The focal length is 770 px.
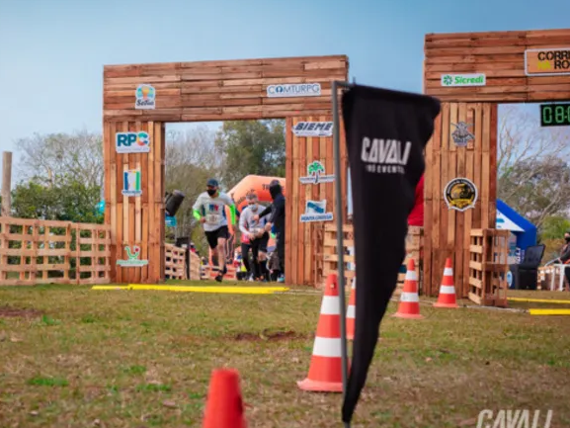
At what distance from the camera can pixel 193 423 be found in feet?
12.8

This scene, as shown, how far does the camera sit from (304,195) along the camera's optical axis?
14479 millimetres

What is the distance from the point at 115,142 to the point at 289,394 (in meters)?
11.3

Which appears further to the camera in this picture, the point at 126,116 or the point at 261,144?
the point at 261,144

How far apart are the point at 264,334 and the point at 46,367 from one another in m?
2.46

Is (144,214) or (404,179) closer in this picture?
(404,179)

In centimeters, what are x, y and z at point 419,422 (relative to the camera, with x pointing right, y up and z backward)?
(69, -108, -408)

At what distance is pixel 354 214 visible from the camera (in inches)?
118

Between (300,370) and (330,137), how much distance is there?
366 inches

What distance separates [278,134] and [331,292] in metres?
31.2

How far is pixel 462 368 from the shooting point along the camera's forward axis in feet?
18.6

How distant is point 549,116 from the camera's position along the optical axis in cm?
1277

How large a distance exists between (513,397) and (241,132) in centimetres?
3160

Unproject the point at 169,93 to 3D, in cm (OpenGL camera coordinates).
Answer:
(-223, 233, -1478)

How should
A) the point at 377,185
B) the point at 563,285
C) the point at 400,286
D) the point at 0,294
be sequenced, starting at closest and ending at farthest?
the point at 377,185
the point at 0,294
the point at 400,286
the point at 563,285

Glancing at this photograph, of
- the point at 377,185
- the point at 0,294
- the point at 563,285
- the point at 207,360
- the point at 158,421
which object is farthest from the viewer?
the point at 563,285

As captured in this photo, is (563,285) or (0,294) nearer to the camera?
(0,294)

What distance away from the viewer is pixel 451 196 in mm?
13350

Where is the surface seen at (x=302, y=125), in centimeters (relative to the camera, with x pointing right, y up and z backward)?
(32, 165, -1447)

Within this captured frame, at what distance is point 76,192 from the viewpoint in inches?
773

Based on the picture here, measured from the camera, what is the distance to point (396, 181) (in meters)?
3.08

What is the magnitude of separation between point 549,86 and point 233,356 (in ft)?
30.1

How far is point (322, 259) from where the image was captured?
1417 cm
